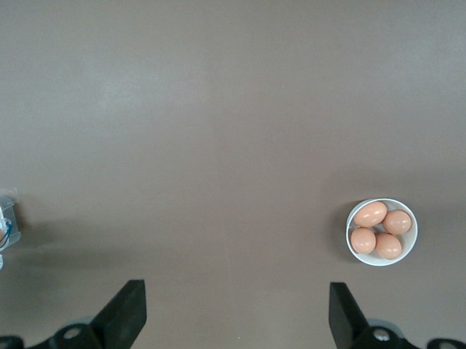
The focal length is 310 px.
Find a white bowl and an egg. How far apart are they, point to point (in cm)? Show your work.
White bowl: at (407, 238), depth ≈ 53.6 cm
Egg: at (370, 214), depth ≈ 52.3 cm
Offset across the image ≈ 8.0 cm
Depth offset = 53.6 - 52.3 = 1.3 cm
Total distance = √(offset across the image² + depth offset²) = √(8.0² + 1.3²) = 8.1 cm
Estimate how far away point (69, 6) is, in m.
0.510
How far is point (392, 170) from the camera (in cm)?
54.6
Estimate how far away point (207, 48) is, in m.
0.517
